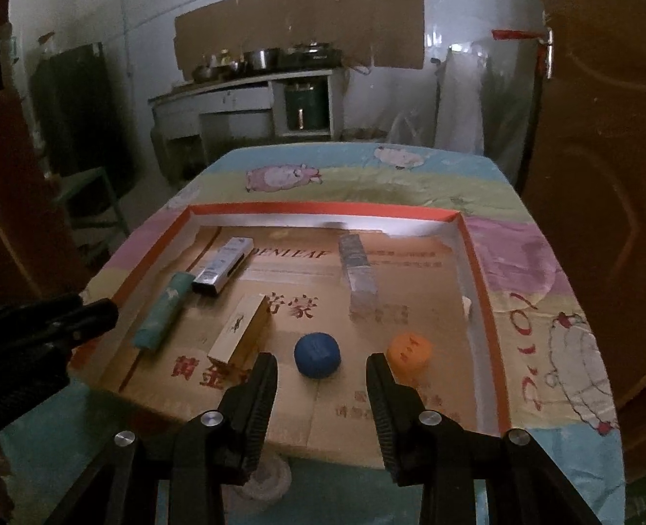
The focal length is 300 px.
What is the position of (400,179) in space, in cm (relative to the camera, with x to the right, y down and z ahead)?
(10.9, -11.9, 40.8)

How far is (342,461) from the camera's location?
141mm

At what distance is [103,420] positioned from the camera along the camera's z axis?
15.6 cm

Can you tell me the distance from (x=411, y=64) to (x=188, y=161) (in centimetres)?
161.6

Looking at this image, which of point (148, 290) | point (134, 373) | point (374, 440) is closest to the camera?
point (374, 440)

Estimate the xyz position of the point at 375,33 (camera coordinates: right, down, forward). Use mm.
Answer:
(331, -1476, 1491)

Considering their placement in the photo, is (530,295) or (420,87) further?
(420,87)

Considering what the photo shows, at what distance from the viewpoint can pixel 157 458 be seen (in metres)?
0.059

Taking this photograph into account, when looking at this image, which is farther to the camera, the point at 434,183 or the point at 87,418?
the point at 434,183

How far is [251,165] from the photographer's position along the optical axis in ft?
1.656

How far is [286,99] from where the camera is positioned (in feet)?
5.026

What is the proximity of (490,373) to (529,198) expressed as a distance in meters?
0.986

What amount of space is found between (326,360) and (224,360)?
0.066m

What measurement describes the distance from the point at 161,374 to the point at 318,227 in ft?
0.679

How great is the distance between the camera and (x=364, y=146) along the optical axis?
530 millimetres

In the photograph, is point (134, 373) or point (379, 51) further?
point (379, 51)

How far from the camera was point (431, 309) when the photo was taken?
0.717ft

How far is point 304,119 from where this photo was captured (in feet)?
5.211

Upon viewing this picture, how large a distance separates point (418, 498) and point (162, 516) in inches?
5.91

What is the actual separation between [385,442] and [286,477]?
90 mm

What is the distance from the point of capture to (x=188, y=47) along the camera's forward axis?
169.1 centimetres

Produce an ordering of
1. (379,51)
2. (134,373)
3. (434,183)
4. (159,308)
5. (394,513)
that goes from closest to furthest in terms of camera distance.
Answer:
1. (394,513)
2. (134,373)
3. (159,308)
4. (434,183)
5. (379,51)

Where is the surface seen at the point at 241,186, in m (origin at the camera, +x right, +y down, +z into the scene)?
(-0.122, -0.115, 0.432)
